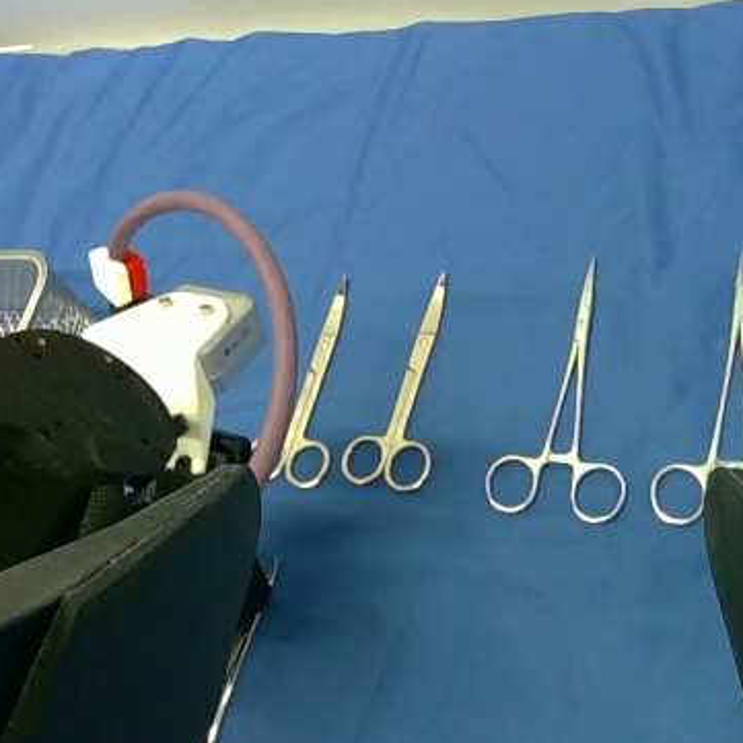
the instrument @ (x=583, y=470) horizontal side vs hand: Right.
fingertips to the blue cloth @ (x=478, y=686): 10.3 inches.
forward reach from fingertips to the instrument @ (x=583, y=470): 5.7 inches.
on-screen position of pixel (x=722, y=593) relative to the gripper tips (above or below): Below.
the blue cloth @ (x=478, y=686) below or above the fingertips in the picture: Below.
